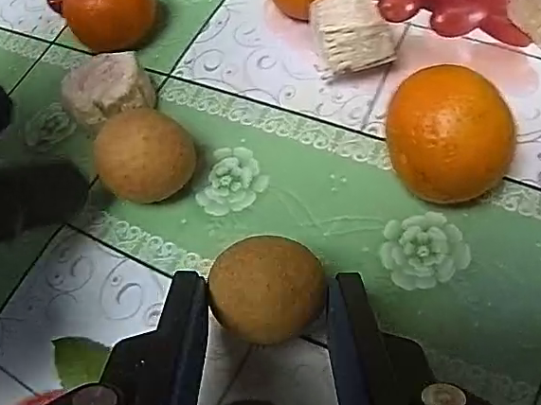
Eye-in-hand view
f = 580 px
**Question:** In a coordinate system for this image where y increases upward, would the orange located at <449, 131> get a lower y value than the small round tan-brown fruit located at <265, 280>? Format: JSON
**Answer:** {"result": "no"}

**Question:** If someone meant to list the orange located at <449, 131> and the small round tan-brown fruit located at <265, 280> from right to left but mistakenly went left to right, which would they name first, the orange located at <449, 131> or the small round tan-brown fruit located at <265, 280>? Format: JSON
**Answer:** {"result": "the small round tan-brown fruit"}

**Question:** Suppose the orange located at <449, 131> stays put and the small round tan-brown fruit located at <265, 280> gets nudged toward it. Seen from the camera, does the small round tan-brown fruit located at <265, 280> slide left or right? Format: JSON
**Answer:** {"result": "right"}

